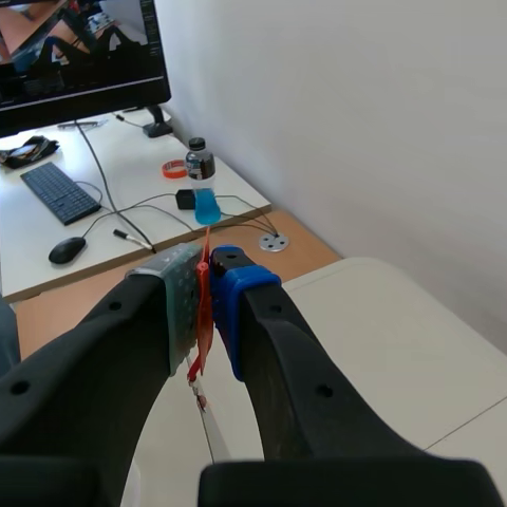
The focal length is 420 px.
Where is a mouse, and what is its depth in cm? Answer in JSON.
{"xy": [67, 250], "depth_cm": 99.4}
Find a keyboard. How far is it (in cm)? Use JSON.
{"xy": [55, 189], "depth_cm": 125.2}
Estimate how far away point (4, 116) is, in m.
1.19
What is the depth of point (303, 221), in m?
1.05
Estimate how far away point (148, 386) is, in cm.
9.6
